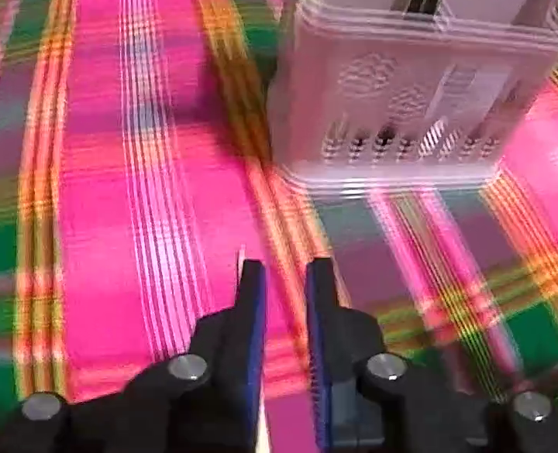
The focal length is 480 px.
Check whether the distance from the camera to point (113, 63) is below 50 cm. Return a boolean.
True
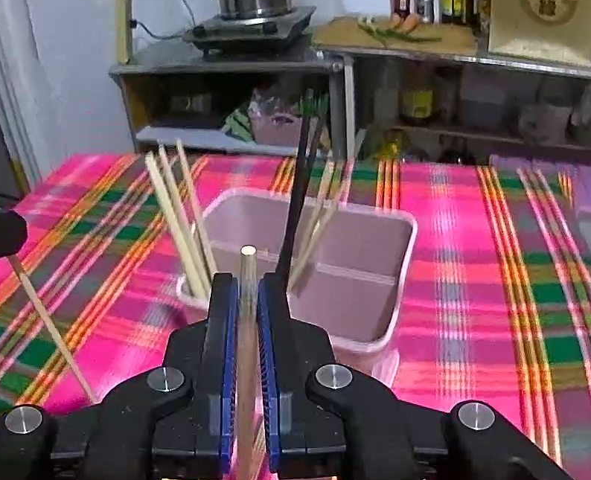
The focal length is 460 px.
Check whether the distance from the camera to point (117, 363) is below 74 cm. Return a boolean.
True
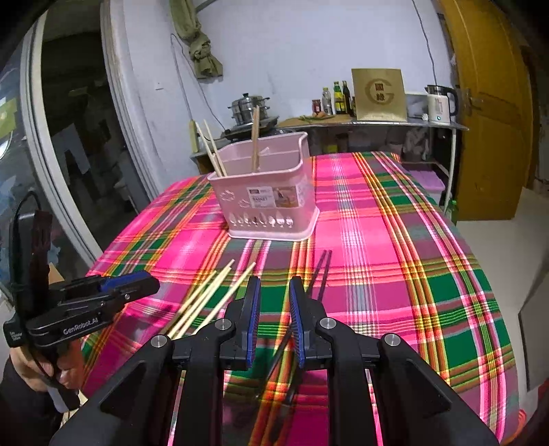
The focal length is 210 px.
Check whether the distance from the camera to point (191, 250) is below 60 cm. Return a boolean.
True
